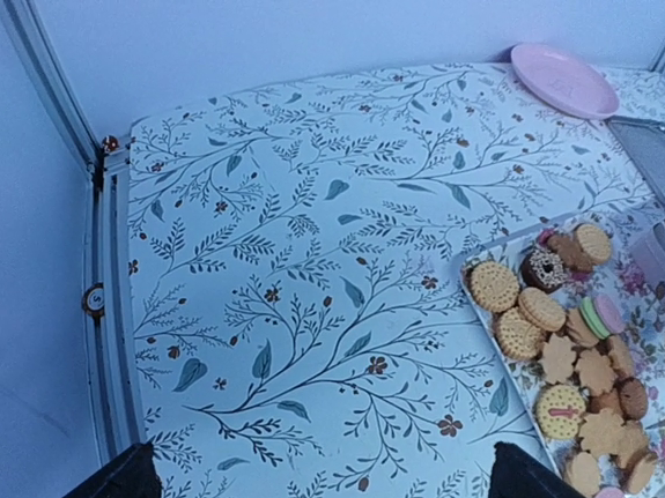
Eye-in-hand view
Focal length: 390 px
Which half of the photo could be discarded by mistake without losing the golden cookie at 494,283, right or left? left
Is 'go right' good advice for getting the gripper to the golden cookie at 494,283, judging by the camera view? yes
